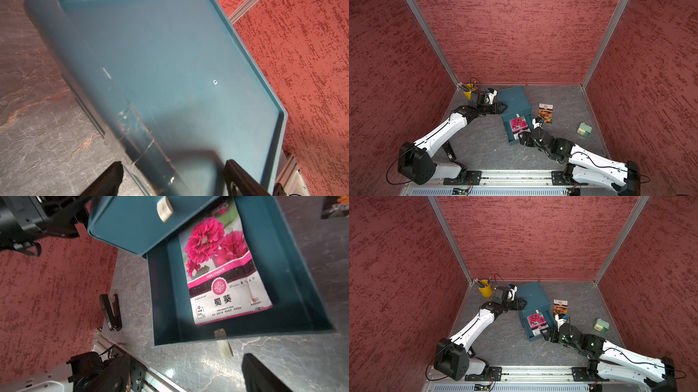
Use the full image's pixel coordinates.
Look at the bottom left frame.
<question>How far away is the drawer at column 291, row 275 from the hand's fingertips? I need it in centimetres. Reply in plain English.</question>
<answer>That's about 15.4 centimeters.</answer>
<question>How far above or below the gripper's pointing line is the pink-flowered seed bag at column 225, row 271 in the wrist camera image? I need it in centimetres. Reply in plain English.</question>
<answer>Offset is 2.4 centimeters up.</answer>
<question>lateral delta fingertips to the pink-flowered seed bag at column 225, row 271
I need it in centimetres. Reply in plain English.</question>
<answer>Should be 5.9 centimeters right.</answer>
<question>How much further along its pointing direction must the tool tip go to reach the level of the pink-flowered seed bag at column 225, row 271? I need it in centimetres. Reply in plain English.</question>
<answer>About 11.7 centimeters, forward only.</answer>
